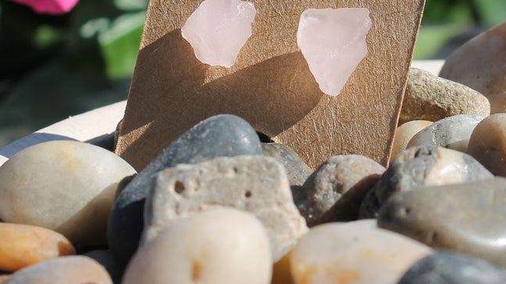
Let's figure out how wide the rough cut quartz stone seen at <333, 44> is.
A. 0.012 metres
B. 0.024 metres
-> A
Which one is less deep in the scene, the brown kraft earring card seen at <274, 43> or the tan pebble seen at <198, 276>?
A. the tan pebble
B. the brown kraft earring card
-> A
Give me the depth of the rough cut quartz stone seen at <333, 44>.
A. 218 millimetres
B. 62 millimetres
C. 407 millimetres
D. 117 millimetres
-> A
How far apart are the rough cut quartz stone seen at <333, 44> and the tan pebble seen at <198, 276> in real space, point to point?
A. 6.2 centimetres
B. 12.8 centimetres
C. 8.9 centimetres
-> A
